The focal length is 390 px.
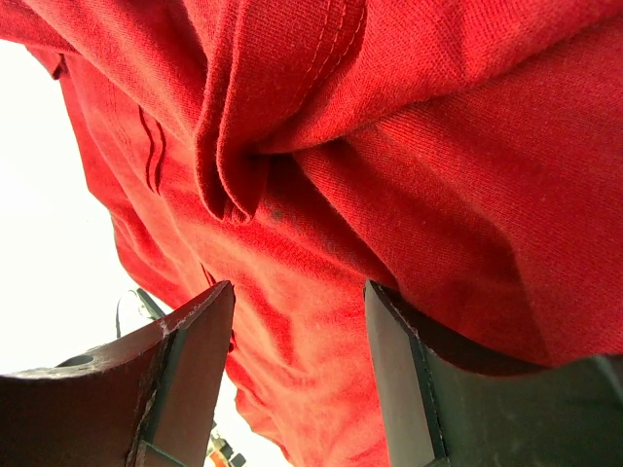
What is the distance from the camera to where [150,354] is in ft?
0.26

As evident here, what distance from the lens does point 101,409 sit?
58 mm

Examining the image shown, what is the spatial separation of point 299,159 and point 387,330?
0.189 feet

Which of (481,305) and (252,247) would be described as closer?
(481,305)

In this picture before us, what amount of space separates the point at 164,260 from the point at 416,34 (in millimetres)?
293

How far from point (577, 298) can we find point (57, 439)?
0.326ft

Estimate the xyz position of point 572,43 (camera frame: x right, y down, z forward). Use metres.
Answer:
(0.045, -0.033, 0.065)

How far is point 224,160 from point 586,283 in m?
0.10

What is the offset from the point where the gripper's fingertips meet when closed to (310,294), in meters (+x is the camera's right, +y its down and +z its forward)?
(0.004, 0.006, 0.017)

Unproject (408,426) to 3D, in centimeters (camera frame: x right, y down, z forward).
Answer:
(2.2, 4.4, 8.7)

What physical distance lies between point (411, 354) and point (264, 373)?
0.781 ft

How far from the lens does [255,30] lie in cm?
8.6

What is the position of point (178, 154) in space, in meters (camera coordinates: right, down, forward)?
(-0.070, -0.043, 0.199)

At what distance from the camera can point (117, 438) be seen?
63 mm

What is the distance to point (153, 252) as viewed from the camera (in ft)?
1.05

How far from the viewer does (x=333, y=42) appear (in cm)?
8.6

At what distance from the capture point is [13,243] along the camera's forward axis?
2.095 feet

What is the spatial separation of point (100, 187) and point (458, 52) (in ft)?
1.01

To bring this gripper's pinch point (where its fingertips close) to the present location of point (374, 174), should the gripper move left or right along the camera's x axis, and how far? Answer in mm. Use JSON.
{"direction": "right", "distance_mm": 23}

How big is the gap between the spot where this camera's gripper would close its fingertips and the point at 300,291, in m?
0.02

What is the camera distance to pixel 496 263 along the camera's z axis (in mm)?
98

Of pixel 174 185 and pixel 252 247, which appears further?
pixel 174 185

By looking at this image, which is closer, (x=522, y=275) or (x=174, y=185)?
(x=522, y=275)

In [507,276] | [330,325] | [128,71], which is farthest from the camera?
[330,325]

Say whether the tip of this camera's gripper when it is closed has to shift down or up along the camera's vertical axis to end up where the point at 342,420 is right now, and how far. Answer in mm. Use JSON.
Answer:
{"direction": "down", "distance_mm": 88}

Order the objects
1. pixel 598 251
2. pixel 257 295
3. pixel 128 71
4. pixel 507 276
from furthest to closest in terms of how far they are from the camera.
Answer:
pixel 257 295 > pixel 128 71 > pixel 507 276 > pixel 598 251

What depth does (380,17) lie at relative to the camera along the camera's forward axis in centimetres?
7.7
